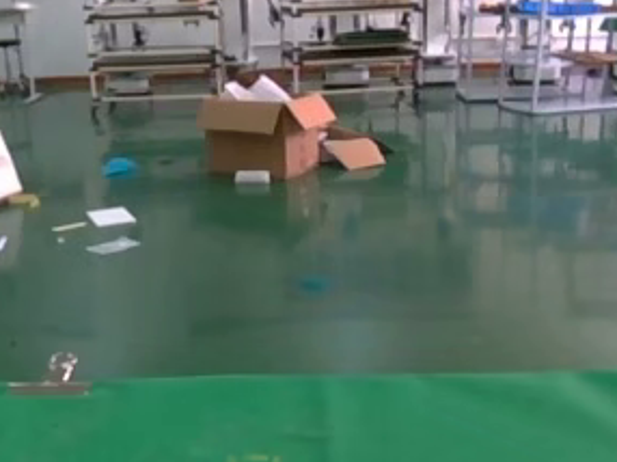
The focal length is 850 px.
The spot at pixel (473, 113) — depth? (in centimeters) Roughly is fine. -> 631 cm
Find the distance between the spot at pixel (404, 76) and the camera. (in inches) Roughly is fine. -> 277 in
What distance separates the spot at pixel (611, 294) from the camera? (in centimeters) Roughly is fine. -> 330 cm
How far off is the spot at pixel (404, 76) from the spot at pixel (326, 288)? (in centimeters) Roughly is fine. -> 405 cm
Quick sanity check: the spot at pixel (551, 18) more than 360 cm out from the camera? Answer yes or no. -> Yes
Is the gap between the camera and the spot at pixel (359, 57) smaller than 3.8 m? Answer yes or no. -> No
